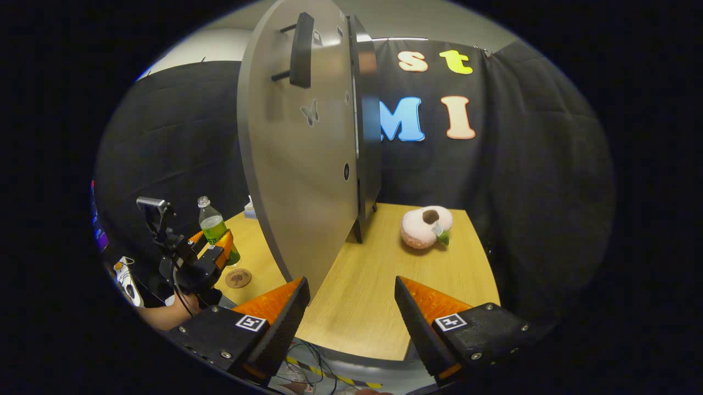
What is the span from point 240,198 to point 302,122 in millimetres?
1073

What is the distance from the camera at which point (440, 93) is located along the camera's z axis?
0.684m

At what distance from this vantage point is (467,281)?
344 mm

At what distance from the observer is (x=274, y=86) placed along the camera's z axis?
0.424ft

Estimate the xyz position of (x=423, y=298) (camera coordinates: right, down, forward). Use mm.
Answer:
(49, 77, 98)

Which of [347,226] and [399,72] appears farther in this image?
[399,72]

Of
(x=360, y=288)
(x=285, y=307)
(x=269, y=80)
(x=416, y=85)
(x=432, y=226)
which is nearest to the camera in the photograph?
(x=285, y=307)

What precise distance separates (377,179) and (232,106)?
1.089 m

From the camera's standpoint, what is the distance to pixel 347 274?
43.5 cm

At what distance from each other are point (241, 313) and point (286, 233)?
12.8cm

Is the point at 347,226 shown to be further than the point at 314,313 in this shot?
Yes

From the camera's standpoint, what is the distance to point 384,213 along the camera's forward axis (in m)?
0.752

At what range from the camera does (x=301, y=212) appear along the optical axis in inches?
8.64

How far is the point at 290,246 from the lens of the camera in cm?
19.8

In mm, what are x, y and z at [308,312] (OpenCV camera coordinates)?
(-98, 283, 310)

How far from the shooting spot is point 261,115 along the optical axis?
0.414 ft

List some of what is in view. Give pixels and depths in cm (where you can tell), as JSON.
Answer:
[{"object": "coaster", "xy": [238, 277], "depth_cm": 39.3}, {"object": "plush pink donut", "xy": [425, 226], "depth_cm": 48.3}, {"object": "open cabinet door", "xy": [299, 176], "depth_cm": 20.8}, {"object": "dark bar handle", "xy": [301, 50]}, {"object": "wooden table", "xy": [373, 285], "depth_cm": 39.0}, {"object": "bottle", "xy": [214, 227]}]

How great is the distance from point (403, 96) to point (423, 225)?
0.765 metres
